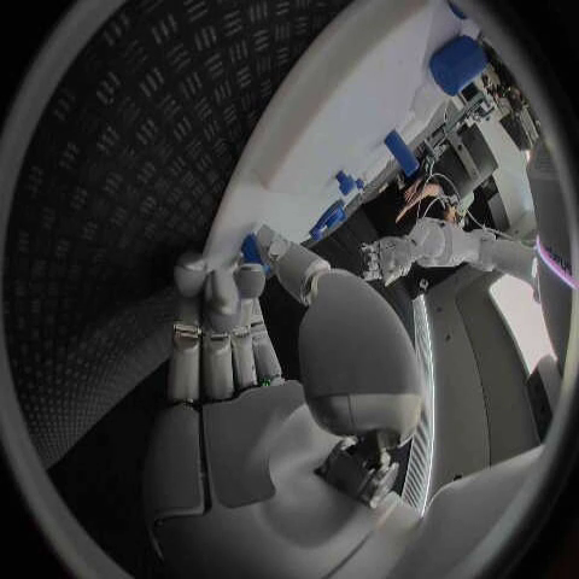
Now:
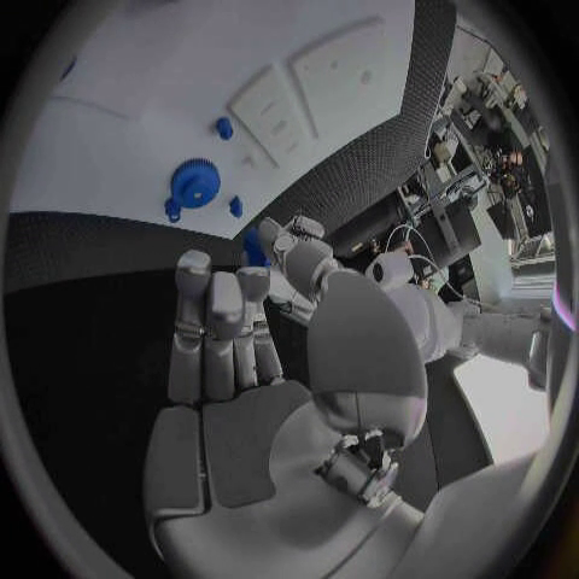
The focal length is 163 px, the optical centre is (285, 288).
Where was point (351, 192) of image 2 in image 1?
[392, 165]
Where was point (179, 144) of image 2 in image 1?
[334, 198]
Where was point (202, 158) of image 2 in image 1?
[338, 199]
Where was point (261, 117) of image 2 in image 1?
[373, 170]
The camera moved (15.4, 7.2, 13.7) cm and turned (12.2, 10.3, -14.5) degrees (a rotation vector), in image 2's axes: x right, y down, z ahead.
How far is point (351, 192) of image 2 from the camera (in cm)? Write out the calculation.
Match in image 1: (392, 165)
Lens distortion: too large to triangulate
Depth by eye ≈ 39.6 cm
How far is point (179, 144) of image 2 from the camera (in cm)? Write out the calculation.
Match in image 1: (334, 198)
Lens distortion: too large to triangulate
Depth by eye ≈ 11.6 cm
